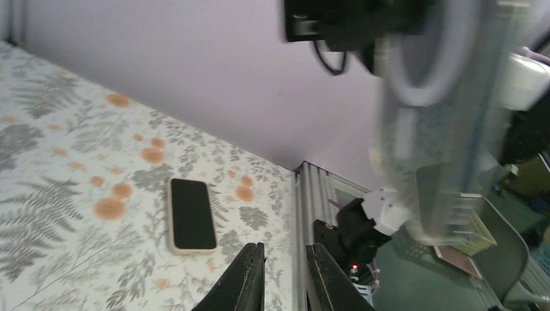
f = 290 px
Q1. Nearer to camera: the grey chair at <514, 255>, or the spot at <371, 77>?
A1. the spot at <371, 77>

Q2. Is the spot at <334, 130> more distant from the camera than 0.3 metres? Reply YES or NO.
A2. YES

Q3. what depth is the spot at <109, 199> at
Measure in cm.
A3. 45.5 centimetres

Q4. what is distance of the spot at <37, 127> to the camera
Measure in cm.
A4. 48.8 centimetres

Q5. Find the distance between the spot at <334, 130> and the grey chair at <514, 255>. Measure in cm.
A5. 67.5 centimetres

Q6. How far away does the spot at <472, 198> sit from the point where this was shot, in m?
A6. 0.092 metres

